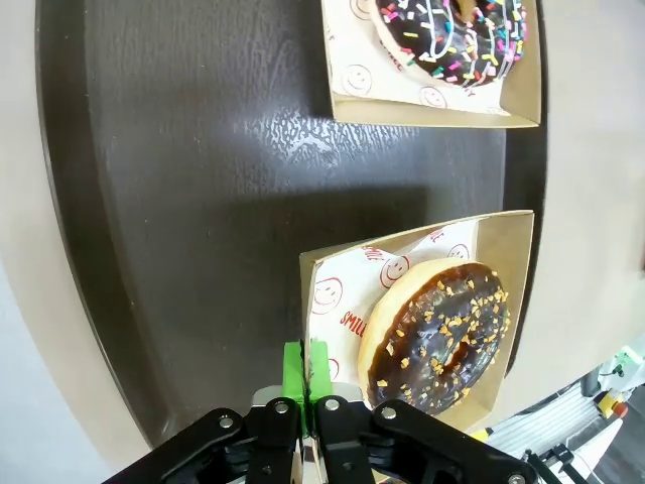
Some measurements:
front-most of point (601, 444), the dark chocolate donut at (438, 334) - The dark chocolate donut at (438, 334).
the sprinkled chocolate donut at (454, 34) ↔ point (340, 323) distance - 0.146 m.
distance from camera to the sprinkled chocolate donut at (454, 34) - 0.143 m.
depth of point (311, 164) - 0.198 m.
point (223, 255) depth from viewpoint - 0.204 m.
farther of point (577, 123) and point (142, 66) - Point (577, 123).
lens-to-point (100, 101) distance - 0.158 m.
